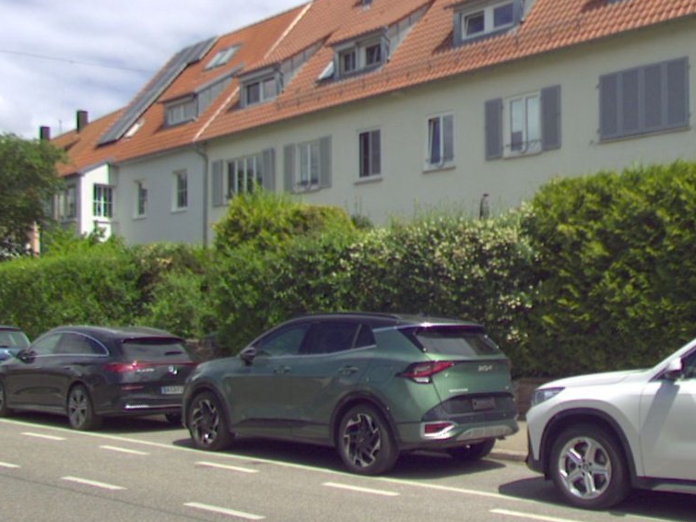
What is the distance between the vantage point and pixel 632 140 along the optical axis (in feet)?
67.3

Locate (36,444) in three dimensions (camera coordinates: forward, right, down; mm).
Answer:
(11485, -3782, 2191)

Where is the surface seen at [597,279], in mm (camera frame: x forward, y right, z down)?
(11658, 3232, 235)

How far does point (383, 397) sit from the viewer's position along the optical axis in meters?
9.12

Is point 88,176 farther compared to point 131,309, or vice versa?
point 88,176

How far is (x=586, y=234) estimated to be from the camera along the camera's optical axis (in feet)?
38.8

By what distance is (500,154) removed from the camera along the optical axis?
76.7 ft

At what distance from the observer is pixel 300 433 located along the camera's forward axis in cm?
986

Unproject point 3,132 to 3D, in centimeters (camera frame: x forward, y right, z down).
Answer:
(3274, -1176, -426)

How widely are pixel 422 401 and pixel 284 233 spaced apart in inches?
310

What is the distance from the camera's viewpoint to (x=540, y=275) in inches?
494

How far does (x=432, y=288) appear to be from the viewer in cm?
1318

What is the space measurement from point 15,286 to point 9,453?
1427cm

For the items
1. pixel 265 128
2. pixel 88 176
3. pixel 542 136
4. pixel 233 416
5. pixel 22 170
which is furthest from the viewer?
pixel 88 176

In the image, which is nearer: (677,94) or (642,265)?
(642,265)

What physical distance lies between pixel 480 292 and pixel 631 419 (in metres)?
5.70

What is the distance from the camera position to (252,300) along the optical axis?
54.1 feet

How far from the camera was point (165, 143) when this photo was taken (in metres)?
35.2

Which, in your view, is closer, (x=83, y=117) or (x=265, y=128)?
(x=265, y=128)

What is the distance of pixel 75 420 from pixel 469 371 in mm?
6569

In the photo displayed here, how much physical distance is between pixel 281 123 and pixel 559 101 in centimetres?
1093

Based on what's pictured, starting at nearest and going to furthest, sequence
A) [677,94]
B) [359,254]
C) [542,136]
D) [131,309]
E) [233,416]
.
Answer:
1. [233,416]
2. [359,254]
3. [677,94]
4. [542,136]
5. [131,309]

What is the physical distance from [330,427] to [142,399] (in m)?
4.27
